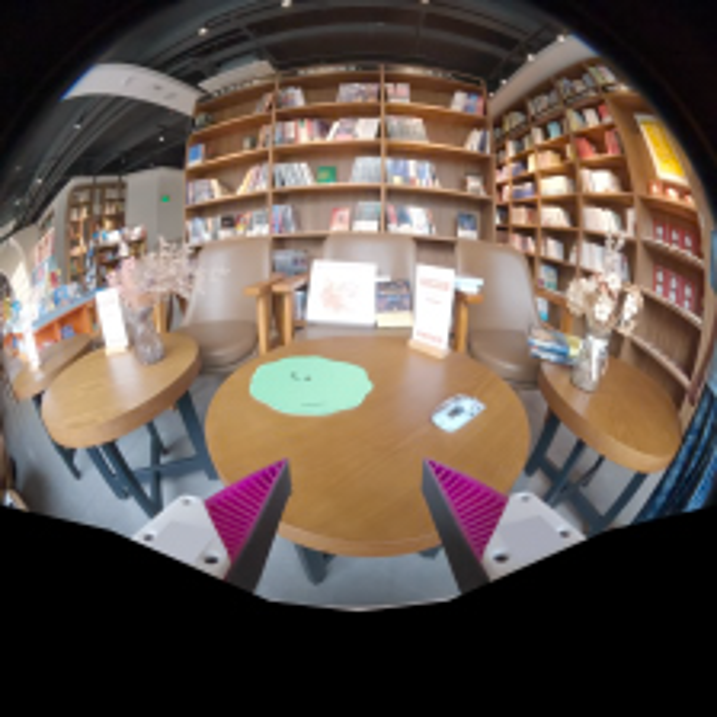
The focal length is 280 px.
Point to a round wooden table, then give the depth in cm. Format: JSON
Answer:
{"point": [347, 465], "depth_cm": 36}
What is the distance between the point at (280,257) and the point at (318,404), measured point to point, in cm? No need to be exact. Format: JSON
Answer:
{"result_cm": 194}
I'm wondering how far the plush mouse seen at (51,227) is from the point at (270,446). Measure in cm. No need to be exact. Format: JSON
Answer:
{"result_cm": null}
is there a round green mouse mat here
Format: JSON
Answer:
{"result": true}
